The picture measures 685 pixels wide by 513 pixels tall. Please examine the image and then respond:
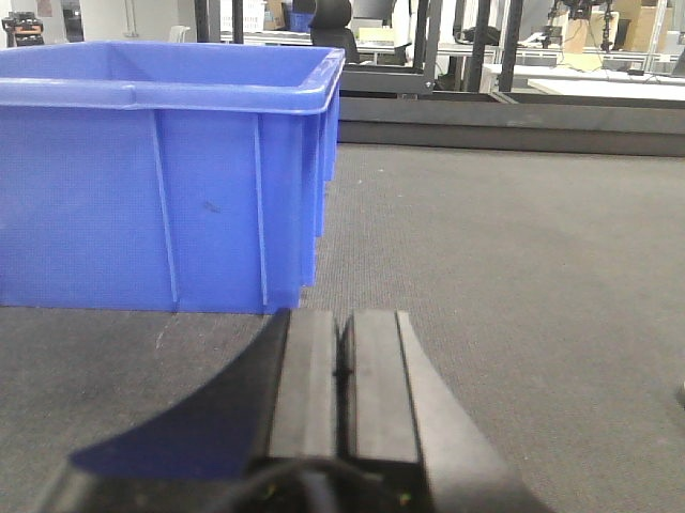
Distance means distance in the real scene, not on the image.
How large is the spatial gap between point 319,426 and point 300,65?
0.699 meters

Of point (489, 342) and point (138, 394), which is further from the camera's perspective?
point (489, 342)

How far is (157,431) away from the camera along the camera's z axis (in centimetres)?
7.6

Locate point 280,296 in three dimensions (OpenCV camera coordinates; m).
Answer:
(-0.036, 0.047, 0.396)

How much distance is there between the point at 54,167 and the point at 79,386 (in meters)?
0.141

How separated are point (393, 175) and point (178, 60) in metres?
0.347

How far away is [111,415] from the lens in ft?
0.987

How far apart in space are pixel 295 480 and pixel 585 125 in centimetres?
101.7

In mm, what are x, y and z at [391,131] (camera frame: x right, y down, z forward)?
(113, -186, 971)

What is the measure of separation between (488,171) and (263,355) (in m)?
0.778

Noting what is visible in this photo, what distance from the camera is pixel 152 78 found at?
0.762 meters

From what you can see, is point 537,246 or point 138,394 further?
point 537,246

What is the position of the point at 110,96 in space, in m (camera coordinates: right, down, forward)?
(-0.127, -0.080, 0.310)

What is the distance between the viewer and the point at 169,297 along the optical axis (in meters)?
0.396

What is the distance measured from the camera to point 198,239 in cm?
37.5

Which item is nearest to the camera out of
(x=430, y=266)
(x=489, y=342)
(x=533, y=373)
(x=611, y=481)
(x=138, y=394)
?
(x=611, y=481)

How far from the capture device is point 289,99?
312 mm

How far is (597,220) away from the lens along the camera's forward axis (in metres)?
0.641

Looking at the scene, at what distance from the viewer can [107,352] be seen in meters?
0.355

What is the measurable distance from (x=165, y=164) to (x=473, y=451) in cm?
30.7

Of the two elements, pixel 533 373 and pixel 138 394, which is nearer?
pixel 138 394

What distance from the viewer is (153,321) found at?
1.280 feet

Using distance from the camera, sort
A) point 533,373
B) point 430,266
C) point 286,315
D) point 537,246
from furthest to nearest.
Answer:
point 537,246
point 430,266
point 533,373
point 286,315
